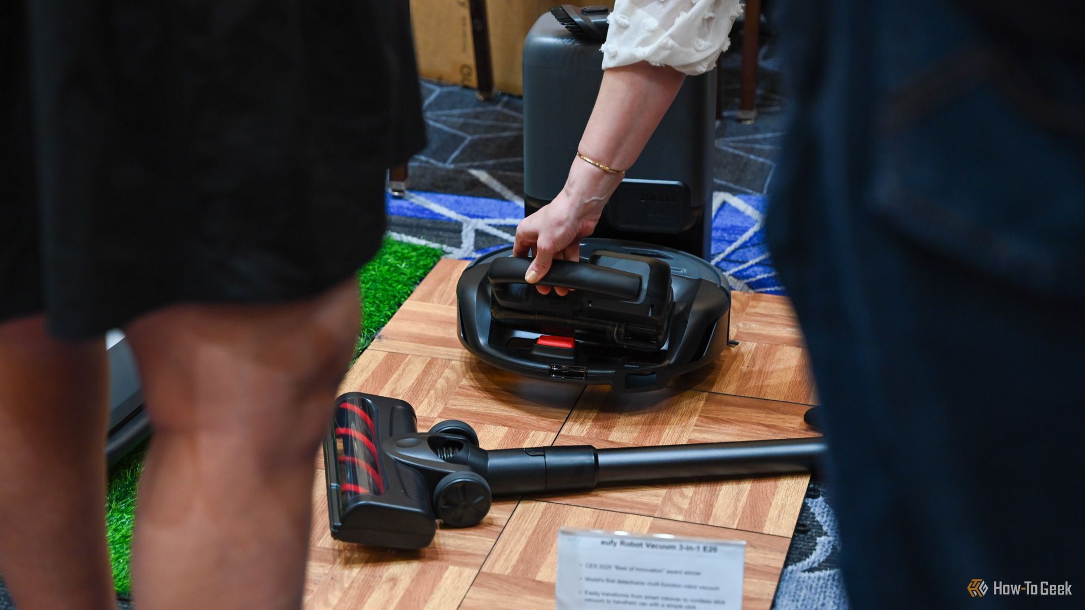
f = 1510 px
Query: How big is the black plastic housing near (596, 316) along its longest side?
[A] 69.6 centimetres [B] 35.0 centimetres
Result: [B]
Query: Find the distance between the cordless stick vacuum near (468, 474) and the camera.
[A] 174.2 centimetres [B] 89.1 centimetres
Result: [A]
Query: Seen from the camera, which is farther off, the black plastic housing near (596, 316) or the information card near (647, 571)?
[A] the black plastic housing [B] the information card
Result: [A]
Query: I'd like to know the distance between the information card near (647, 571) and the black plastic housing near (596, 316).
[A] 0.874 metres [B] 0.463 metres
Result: [B]
